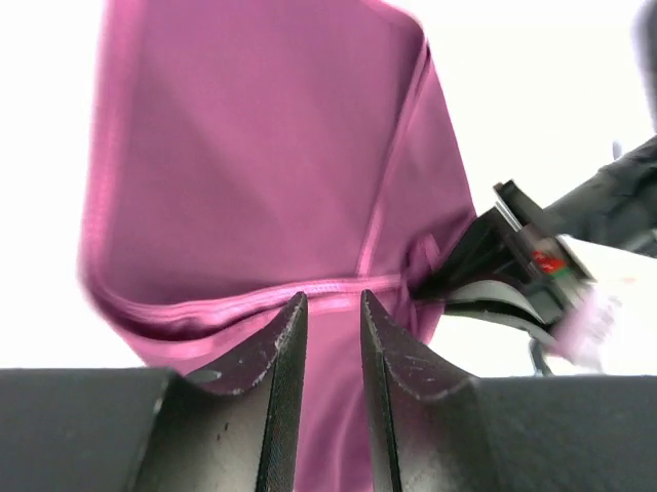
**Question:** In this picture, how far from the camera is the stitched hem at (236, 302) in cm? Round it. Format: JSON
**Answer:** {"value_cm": 21}

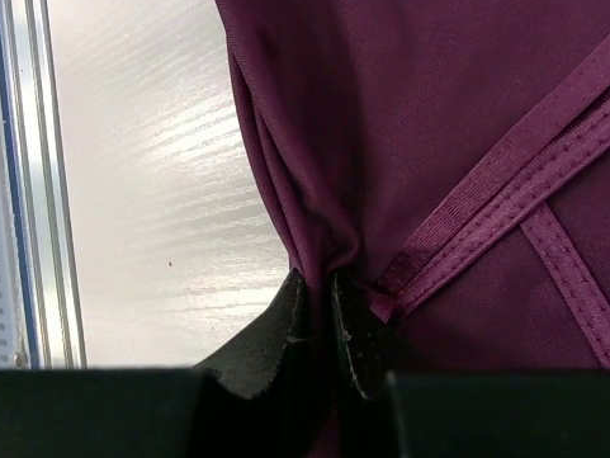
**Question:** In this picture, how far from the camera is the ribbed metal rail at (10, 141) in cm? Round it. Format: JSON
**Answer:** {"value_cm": 31}

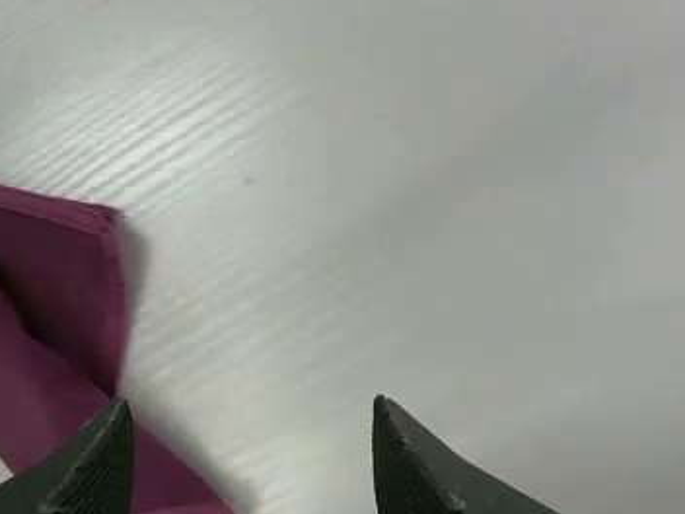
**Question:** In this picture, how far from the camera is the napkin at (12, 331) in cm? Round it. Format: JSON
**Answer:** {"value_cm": 24}

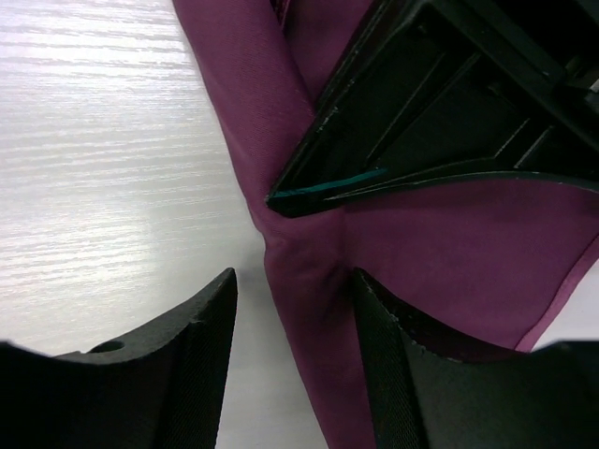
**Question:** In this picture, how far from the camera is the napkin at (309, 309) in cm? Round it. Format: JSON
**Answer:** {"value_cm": 16}

